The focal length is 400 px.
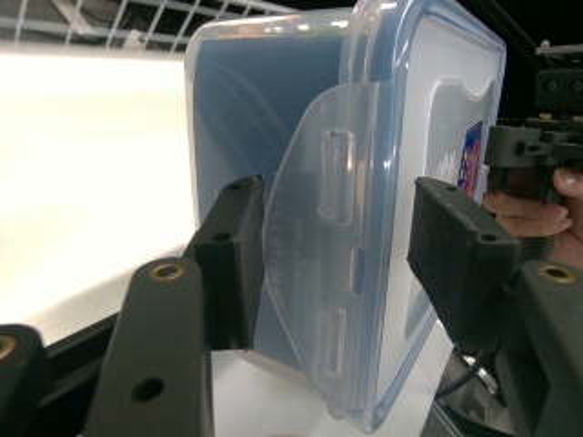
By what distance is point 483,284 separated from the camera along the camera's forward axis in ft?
0.26

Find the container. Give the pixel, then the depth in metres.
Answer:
[292,137], 0.136 metres

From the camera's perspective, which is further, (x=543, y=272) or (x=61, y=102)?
(x=61, y=102)

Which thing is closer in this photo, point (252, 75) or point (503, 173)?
point (252, 75)

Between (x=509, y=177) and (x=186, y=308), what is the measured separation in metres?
0.31

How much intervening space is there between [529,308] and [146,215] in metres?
0.41

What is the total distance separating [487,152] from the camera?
23.4 centimetres

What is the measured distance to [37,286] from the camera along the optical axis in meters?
0.32

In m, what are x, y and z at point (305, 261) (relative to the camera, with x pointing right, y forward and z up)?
(0.005, 0.143, -0.016)

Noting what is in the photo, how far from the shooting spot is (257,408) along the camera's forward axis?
384 millimetres

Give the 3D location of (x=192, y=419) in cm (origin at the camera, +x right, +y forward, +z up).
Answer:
(-1.2, 4.8, -2.4)

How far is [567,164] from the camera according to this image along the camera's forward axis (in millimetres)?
258

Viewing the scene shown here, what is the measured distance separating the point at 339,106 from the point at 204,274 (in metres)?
0.06

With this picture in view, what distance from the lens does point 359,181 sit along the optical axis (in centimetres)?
11.5

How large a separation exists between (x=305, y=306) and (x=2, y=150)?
0.36 metres

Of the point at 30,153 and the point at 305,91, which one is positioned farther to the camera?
the point at 30,153

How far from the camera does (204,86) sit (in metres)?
0.16

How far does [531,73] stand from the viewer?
105.7 cm
